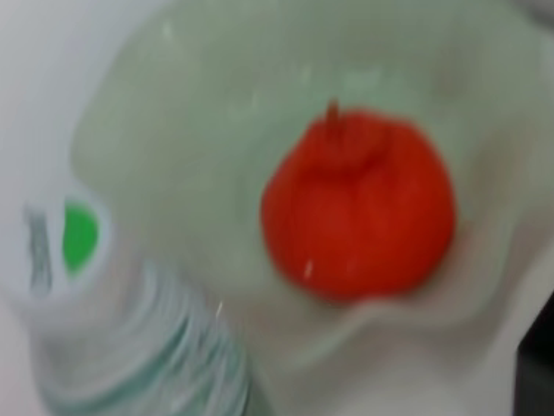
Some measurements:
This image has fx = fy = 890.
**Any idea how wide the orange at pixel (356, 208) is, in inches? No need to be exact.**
3

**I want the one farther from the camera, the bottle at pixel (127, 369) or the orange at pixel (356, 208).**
orange

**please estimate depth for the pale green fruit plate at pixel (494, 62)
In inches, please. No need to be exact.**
16

